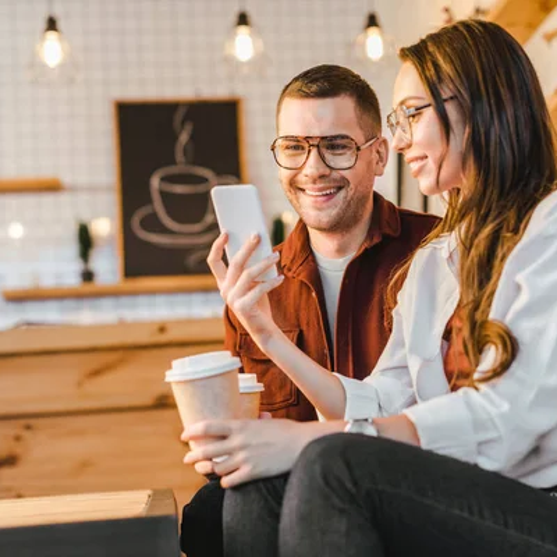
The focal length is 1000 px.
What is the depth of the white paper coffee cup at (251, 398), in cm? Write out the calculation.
Endpoints: (250, 373), (253, 418)
Physical span ≈ 6.4 cm
Span in pixels = √((253 - 250)² + (418 - 373)²) = 45 px
Distance from the camera = focal length × physical span / span in pixels = 1000 × 6.4 / 45 = 142.2 cm
